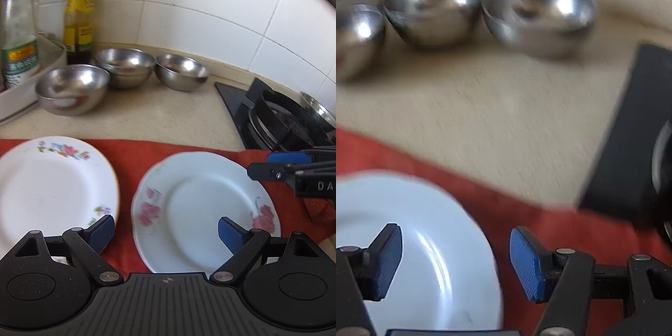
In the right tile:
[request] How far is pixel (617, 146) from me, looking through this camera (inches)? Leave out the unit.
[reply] 10.3
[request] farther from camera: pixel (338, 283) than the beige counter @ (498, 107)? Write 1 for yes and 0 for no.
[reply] 0
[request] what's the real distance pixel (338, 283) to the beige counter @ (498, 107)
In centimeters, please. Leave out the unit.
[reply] 24.4
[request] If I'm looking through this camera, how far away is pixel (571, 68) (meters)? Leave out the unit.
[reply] 0.333
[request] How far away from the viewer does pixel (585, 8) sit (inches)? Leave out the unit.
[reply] 12.4
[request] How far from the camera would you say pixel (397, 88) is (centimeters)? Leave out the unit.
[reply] 32.6
